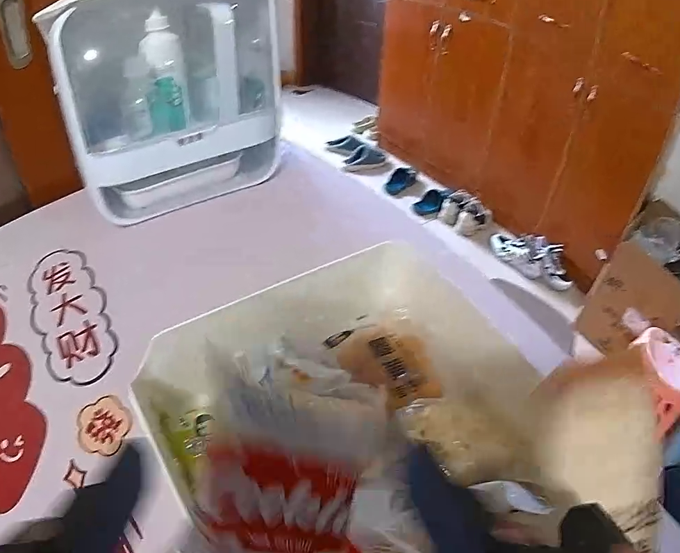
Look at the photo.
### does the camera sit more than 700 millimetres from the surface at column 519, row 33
yes

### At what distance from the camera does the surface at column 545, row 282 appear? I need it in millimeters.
roughly 1607 millimetres

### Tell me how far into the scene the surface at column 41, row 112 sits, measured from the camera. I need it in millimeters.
roughly 462 millimetres

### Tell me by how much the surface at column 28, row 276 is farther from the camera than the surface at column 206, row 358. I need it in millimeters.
roughly 115 millimetres

